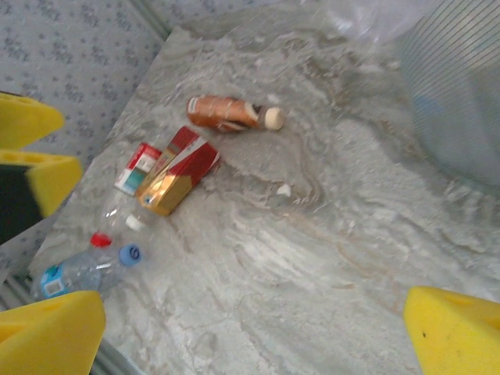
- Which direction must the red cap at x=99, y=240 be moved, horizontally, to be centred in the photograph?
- Right.
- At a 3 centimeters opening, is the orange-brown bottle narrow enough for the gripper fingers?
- Nope.
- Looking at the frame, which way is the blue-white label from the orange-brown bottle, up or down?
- Down.
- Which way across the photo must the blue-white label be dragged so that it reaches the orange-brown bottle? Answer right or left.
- Right.
